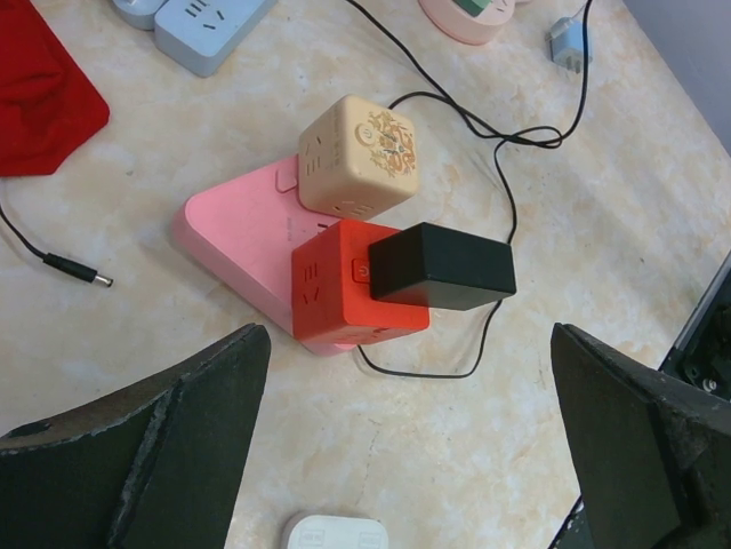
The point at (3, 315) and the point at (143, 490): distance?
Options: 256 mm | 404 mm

256 mm

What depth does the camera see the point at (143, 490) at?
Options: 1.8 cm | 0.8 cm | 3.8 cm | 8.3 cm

8.3 cm

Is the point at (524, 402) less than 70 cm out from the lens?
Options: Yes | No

Yes

